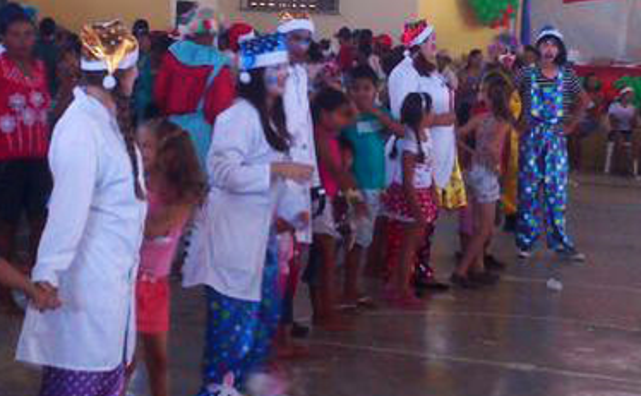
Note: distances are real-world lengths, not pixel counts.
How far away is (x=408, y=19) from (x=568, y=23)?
5.94 metres

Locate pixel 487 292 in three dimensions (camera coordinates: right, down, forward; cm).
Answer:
(121, 68, 1012)

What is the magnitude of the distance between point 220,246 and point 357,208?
7.24ft

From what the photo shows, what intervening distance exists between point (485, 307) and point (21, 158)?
3.25m

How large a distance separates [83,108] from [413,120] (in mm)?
4484

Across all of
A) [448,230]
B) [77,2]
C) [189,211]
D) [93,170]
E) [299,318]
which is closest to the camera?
[93,170]

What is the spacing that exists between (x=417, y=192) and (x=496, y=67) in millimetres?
1803

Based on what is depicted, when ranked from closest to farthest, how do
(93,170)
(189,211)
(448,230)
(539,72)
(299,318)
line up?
(93,170) → (189,211) → (299,318) → (539,72) → (448,230)

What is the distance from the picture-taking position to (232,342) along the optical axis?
6277mm

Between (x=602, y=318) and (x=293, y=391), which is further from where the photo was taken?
(x=602, y=318)

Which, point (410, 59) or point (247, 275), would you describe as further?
point (410, 59)

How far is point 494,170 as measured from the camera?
1026 centimetres

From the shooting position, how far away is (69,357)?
15.8 feet

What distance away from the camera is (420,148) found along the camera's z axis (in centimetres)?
928

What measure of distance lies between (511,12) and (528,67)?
11.7 m

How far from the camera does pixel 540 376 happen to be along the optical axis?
757 centimetres

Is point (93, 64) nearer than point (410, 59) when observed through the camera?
Yes

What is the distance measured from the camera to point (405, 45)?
9850 mm

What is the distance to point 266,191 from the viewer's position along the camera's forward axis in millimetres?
6185

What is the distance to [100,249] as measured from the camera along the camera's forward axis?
4825 millimetres

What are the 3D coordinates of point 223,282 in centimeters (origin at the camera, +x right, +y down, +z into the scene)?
(-43, 37, 616)

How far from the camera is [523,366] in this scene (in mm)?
7792

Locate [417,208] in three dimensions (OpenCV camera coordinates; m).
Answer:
(0.64, 0.07, 9.25)
